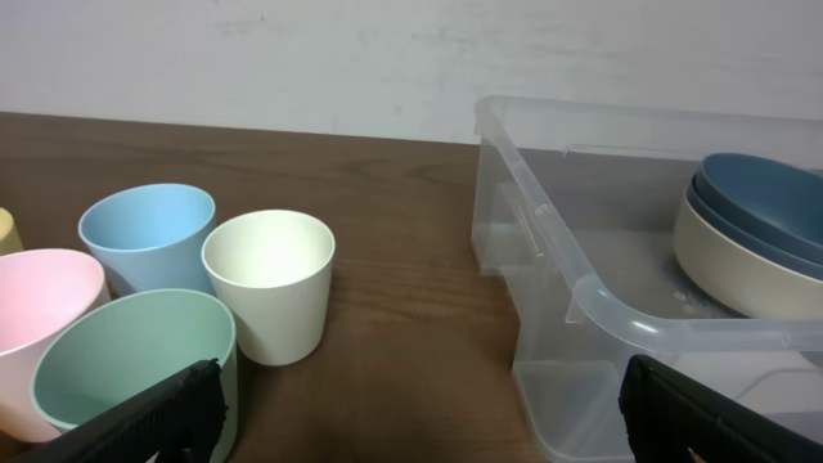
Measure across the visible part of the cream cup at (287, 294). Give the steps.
Real size ≈ 10.2 cm
Edges: (252, 212), (311, 350)
Size in the image = √((311 − 252)² + (350 − 212)²) = 150 px
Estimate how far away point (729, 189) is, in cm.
38.4
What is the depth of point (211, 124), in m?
0.594
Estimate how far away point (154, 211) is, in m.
0.295
